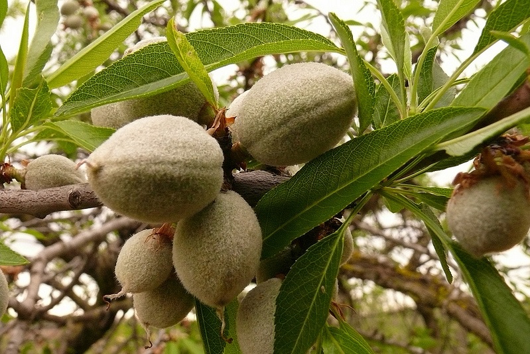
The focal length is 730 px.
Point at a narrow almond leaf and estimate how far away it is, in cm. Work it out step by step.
Pixel: (171, 70)
Opposite edges: (58, 110), (326, 38)
Size in the image = sqrt((326 - 58)^2 + (110 - 38)^2) = 278 px
Physical size: about 7.7 cm
Distance = focal length * physical size / size in the image = 730 * 7.7 / 278 = 20.2 cm
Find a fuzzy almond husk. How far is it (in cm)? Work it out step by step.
Pixel: (156, 170)
Opposite edges: (89, 175), (221, 163)
Size in the image = sqrt((221 - 89)^2 + (175 - 163)^2) = 133 px
Physical size: about 3.2 cm
Distance = focal length * physical size / size in the image = 730 * 3.2 / 133 = 17.6 cm
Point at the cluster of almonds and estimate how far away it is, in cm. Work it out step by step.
Pixel: (194, 189)
Opposite edges: (107, 297), (330, 67)
Size in the image = sqrt((330 - 107)^2 + (297 - 67)^2) = 320 px
Physical size: about 8.3 cm
Distance = focal length * physical size / size in the image = 730 * 8.3 / 320 = 18.9 cm
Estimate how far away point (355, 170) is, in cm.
18.9
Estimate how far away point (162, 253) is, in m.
0.208
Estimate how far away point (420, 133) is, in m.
0.179
